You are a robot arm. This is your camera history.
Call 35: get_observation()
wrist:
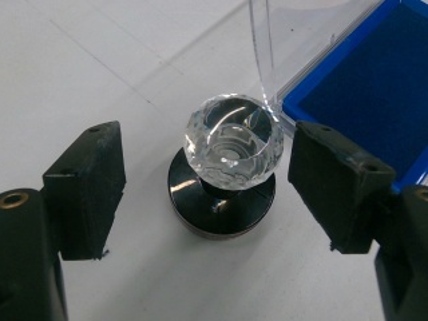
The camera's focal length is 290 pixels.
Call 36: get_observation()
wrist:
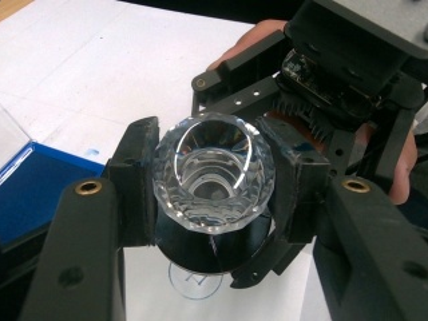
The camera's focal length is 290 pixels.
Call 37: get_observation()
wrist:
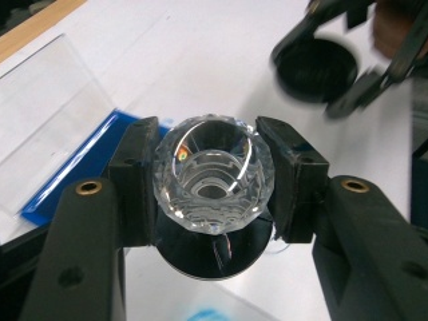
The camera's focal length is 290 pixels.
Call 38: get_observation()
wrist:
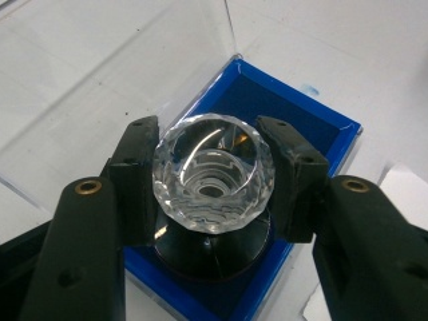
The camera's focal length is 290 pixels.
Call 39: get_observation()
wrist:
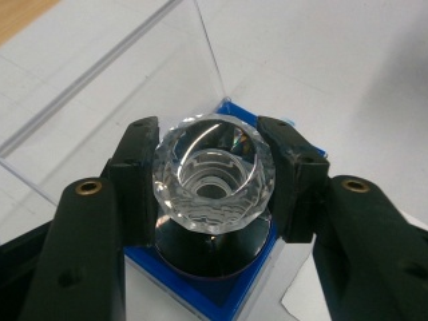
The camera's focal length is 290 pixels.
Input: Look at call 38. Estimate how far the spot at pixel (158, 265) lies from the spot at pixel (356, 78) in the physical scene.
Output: 17.5 cm.
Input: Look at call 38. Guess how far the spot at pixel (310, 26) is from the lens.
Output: 22.2 cm.
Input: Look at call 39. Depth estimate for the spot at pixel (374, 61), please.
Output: 27.6 cm.
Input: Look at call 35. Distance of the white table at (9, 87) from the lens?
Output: 17.7 cm.
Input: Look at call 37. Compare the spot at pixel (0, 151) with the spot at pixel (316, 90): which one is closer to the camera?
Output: The spot at pixel (316, 90).
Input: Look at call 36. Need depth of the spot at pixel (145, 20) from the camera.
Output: 45.4 cm.
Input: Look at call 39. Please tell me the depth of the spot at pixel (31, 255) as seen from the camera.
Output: 6.6 cm.
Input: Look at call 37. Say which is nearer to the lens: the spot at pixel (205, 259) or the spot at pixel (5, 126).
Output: The spot at pixel (205, 259).
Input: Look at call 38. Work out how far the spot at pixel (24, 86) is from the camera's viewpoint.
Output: 17.7 cm.
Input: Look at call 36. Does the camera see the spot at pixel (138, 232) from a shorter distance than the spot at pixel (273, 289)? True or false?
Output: True.
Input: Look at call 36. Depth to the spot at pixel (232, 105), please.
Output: 14.9 cm.
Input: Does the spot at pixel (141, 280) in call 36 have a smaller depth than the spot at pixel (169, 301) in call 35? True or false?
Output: False.
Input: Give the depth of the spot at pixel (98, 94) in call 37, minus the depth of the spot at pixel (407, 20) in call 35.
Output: 8.4 cm.
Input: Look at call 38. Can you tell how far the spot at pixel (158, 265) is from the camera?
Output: 12.6 cm.
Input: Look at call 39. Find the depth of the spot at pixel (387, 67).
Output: 27.3 cm.
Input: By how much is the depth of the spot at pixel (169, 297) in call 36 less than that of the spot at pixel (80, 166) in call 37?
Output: 5.0 cm.
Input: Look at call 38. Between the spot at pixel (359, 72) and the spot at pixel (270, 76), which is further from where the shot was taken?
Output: The spot at pixel (359, 72).
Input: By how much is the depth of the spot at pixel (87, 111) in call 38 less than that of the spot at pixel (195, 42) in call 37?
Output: 22.4 cm.
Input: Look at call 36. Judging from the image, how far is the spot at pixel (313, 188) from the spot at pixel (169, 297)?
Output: 15.9 cm.
